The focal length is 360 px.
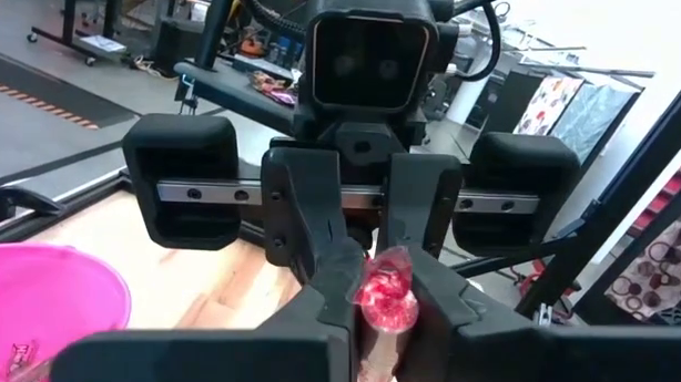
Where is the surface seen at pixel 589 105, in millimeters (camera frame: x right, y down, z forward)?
(2507, -861, 3556)

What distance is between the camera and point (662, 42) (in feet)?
11.829

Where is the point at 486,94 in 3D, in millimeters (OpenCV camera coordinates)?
(2122, -1405, 5188)

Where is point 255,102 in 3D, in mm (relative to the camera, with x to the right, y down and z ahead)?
(-206, -216, 876)

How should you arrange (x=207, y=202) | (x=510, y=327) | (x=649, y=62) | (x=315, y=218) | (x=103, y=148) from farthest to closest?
(x=649, y=62), (x=103, y=148), (x=207, y=202), (x=315, y=218), (x=510, y=327)

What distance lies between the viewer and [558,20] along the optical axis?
442.8 centimetres

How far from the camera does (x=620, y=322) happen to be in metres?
2.286

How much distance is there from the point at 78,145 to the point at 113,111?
695 mm

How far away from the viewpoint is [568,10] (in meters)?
4.307

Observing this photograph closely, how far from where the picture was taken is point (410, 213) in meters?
0.135

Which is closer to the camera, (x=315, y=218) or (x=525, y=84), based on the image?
(x=315, y=218)

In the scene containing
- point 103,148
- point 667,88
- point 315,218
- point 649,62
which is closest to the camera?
point 315,218

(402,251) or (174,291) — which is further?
(174,291)

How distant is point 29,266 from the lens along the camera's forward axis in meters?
0.300

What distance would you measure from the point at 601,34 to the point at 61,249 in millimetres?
5436

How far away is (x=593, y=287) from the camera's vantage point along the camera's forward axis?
2.544 m

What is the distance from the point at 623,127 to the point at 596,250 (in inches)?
149.56

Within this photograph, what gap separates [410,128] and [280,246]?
79 millimetres

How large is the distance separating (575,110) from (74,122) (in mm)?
4485

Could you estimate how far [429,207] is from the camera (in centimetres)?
13.7

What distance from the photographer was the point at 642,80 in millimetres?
3679

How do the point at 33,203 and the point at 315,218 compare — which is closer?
the point at 315,218

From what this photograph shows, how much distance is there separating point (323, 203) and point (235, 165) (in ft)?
0.167
